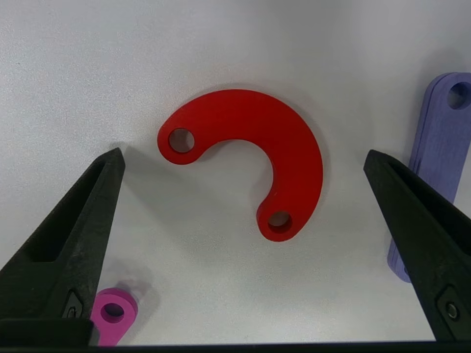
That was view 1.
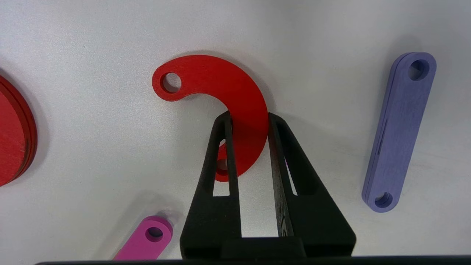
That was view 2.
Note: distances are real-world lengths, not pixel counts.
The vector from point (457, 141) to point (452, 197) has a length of 0.04 m.
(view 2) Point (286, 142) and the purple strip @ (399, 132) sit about 0.06 m from each other.
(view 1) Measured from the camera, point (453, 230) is 0.09 m away.
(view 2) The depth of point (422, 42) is 0.12 m.
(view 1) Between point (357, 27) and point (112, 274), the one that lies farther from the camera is point (112, 274).
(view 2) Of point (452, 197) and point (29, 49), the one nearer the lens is point (29, 49).
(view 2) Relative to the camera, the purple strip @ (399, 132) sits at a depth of 0.12 m.
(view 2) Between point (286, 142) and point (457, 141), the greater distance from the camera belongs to point (457, 141).
